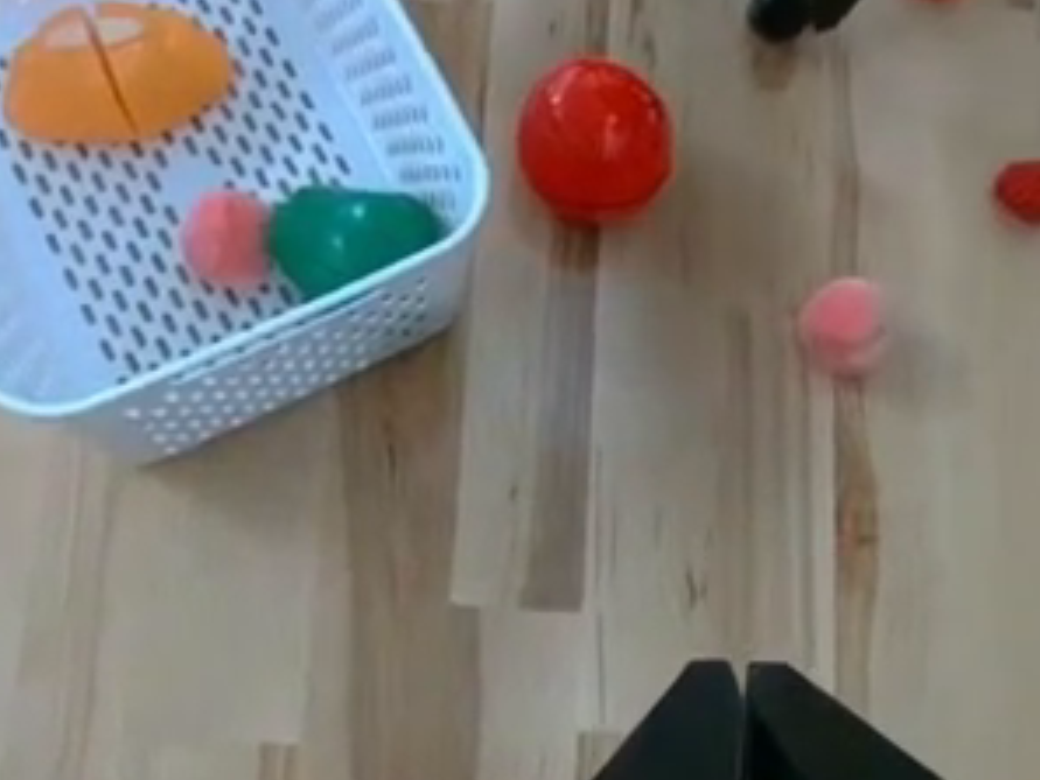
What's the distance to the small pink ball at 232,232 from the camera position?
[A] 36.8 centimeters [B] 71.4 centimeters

A

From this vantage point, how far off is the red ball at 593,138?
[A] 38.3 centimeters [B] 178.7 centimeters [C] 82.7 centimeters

A

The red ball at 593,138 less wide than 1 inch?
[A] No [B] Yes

A

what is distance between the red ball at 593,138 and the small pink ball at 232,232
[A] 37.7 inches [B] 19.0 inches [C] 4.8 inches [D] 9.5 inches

C

